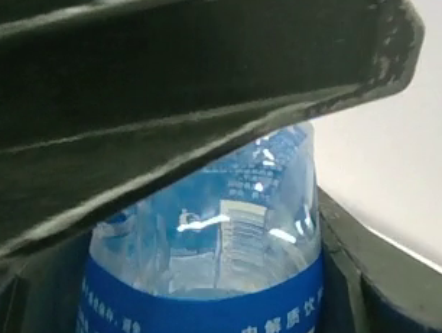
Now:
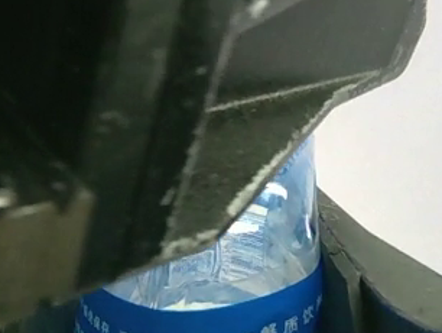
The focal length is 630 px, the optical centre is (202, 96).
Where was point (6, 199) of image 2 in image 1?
moved
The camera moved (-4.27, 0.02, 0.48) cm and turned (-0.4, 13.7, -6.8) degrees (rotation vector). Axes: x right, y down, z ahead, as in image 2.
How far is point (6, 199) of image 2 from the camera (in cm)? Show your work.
In image 1: it moved, so can't triangulate
Depth ≈ 5.1 cm
